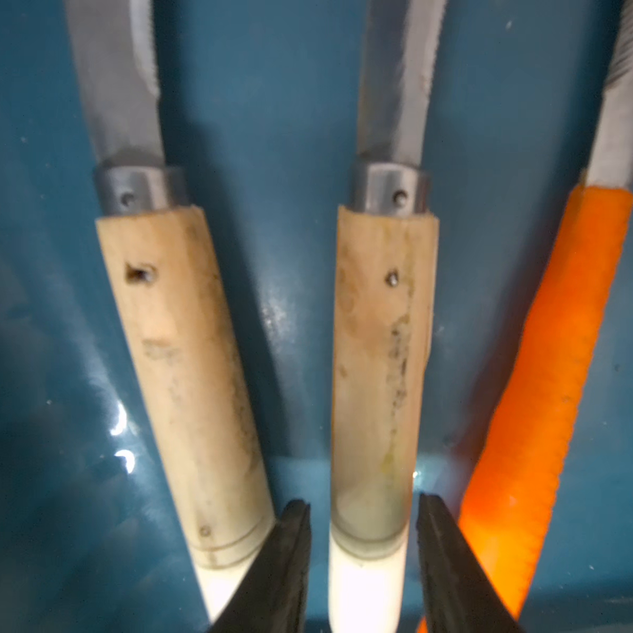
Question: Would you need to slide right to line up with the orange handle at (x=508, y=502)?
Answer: Yes

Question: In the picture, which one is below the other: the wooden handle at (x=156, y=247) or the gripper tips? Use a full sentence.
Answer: The gripper tips appear below the wooden handle at (x=156, y=247) in the picture.

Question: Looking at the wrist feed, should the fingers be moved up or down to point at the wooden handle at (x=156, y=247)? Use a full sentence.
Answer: Aiming the end effector at the wooden handle at (x=156, y=247) requires, in the camera image, a move up.

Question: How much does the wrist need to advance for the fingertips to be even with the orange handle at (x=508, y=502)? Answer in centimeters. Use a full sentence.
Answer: Depth-wise, along the approach, the orange handle at (x=508, y=502) lies in front of the fingers by 0.6 centimetres.

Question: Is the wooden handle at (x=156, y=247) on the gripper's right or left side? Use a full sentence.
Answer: From the hand's current position, the wooden handle at (x=156, y=247) is to the left.

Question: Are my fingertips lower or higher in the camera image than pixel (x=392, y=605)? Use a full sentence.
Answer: In the camera image, the fingertips appear higher than pixel (x=392, y=605).

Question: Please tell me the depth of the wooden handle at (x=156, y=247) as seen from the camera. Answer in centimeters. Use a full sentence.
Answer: In this image, the depth of the wooden handle at (x=156, y=247) is roughly 7.1 centimetres.

